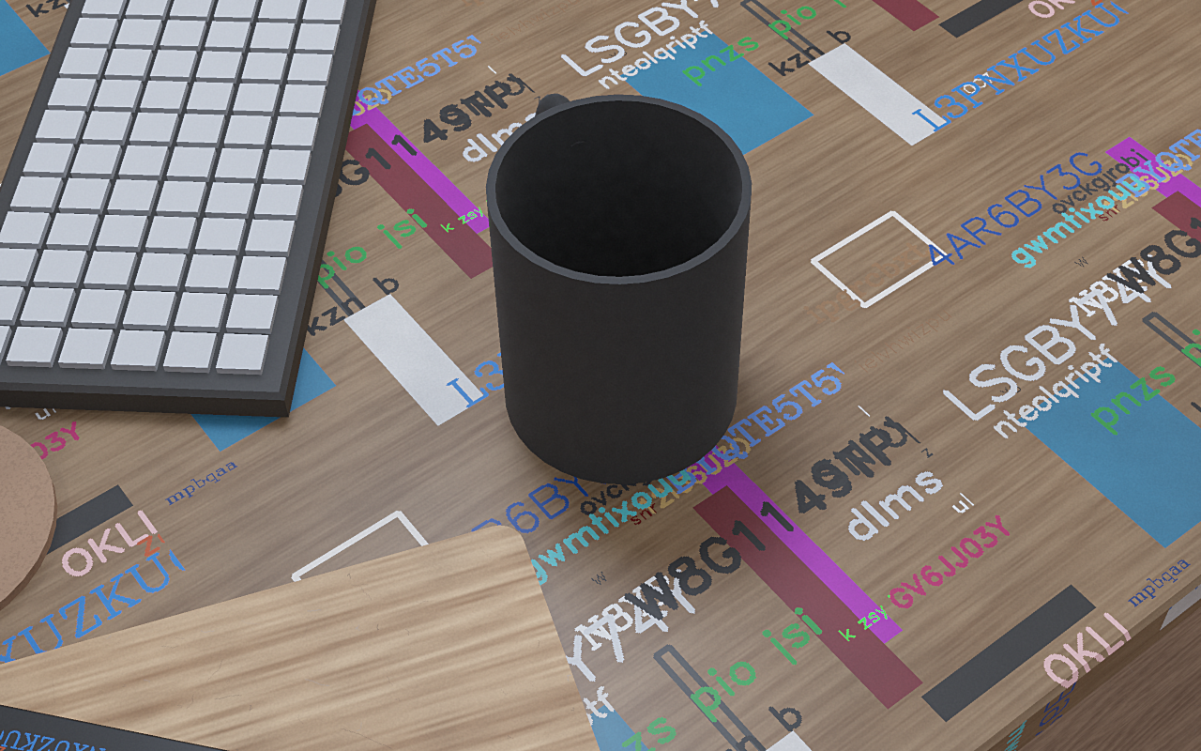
the mug seen at [628, 339] est. width: 81 mm
camera range to the mug seen at [628, 339]: 557 mm
the mug seen at [628, 339] estimated length: 133 mm
